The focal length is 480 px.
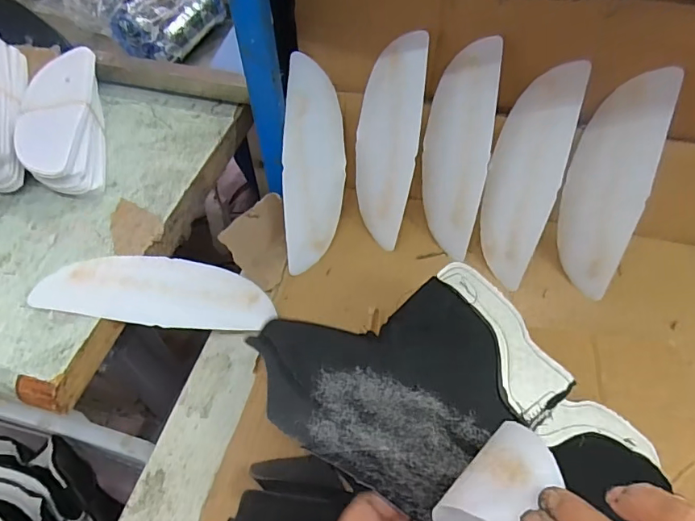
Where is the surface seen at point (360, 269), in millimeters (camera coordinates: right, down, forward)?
(15, 10, 529)

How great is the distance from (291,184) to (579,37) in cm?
29.2

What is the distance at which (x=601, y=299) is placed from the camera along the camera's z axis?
1.618ft

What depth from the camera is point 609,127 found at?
44.2 cm

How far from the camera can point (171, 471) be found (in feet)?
1.364

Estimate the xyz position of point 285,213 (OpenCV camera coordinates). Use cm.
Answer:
(-6.5, -5.0, 50.3)

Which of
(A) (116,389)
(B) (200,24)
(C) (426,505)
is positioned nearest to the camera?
(C) (426,505)

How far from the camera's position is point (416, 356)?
1.224ft

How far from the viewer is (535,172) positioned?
18.29 inches

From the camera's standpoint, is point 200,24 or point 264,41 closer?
point 264,41

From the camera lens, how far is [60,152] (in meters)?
0.511

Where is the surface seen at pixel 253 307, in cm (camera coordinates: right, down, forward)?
(-9.5, 4.7, 48.2)

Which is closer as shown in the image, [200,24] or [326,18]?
[326,18]

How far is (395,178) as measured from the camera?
0.504 meters

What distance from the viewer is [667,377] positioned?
443mm

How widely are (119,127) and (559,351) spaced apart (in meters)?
0.578

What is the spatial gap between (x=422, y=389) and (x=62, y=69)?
0.578m

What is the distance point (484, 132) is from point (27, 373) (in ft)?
1.523

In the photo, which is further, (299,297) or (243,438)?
(299,297)

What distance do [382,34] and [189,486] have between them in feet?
1.444

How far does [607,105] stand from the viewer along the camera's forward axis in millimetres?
437

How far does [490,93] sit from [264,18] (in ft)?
0.693

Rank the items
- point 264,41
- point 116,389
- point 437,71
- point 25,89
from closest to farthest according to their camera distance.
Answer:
point 264,41
point 437,71
point 25,89
point 116,389
